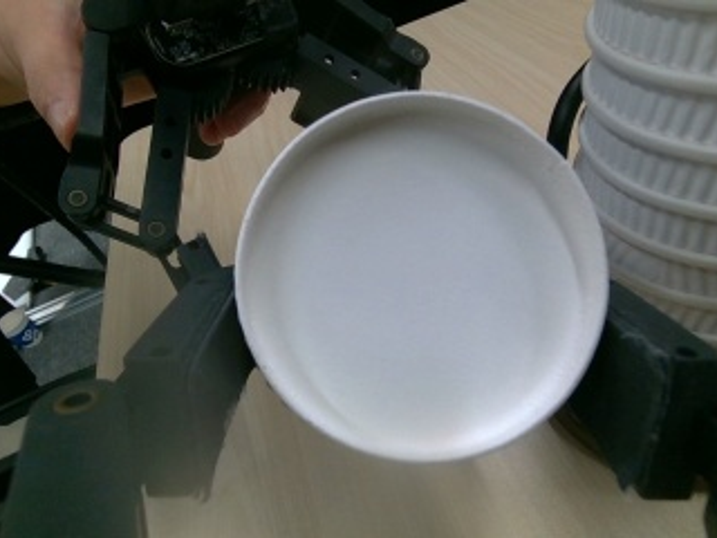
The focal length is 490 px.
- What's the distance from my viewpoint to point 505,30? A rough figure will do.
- 18 inches.
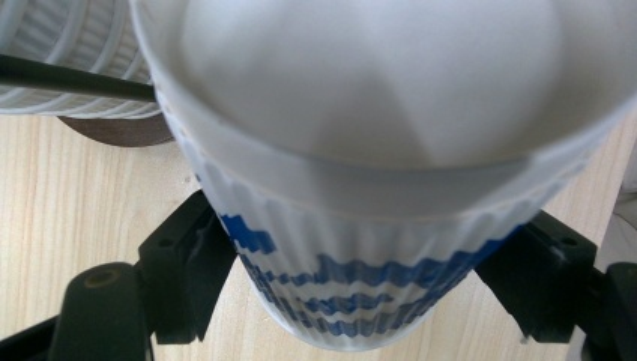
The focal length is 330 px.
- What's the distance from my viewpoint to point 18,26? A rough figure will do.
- 3 inches.
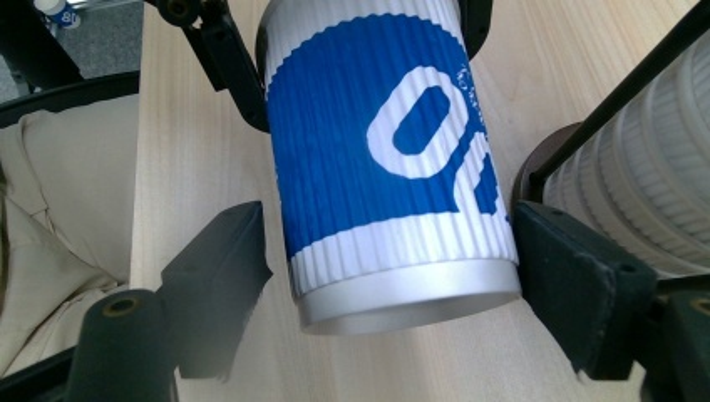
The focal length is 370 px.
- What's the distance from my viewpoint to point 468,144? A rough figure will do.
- 3 inches.
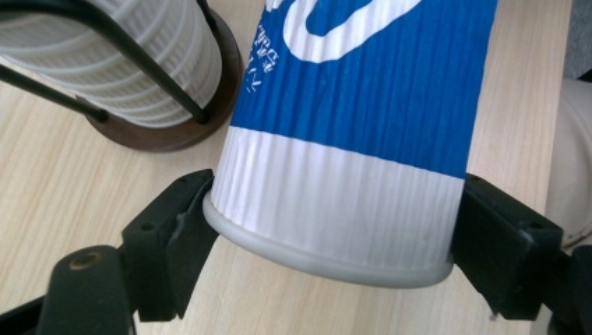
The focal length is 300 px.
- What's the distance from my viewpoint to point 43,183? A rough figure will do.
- 8 inches.
